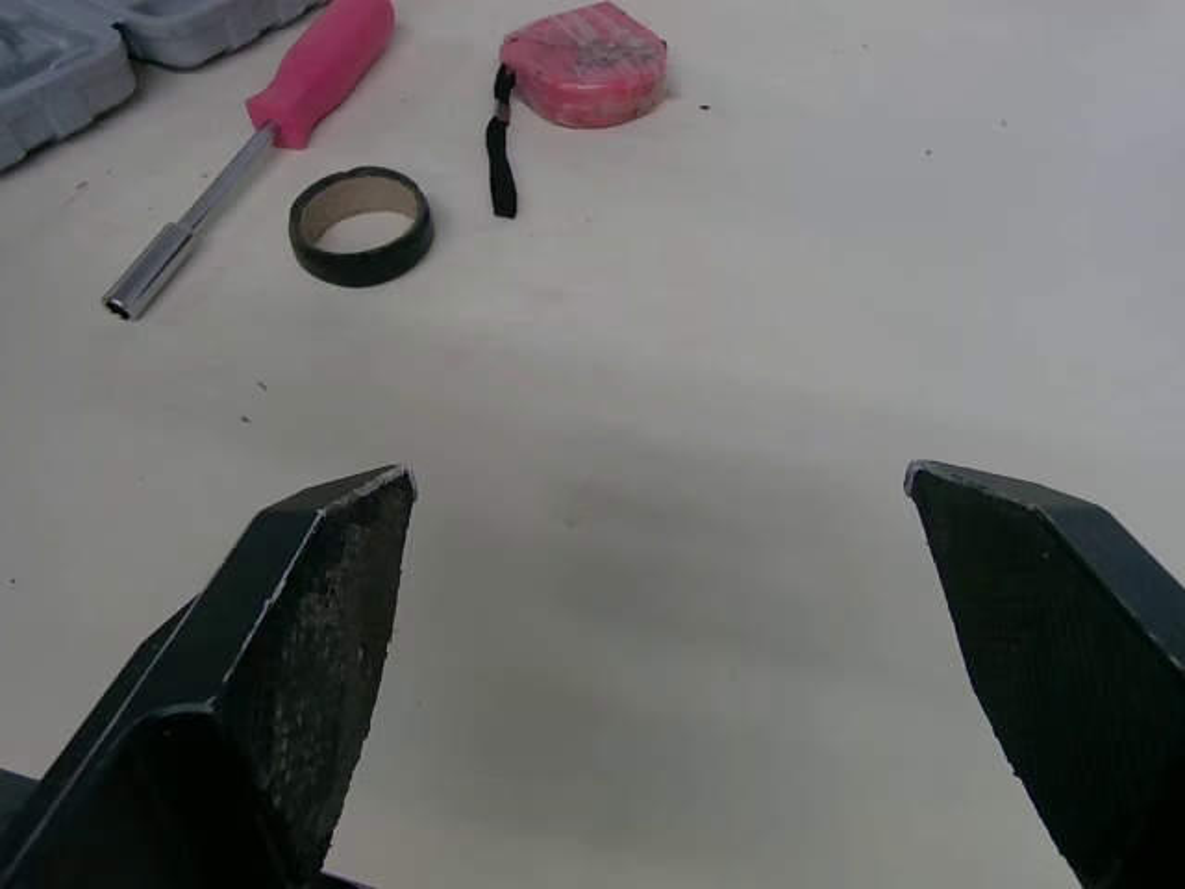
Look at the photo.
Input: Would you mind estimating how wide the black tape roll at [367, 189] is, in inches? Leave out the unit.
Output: 1.7
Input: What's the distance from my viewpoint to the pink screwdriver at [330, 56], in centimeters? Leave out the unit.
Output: 27.3
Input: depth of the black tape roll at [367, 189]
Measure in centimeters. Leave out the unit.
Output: 24.4
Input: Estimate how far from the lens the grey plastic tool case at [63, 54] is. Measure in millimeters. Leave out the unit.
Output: 259
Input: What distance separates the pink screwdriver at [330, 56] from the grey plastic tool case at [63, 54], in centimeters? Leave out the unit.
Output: 9.2
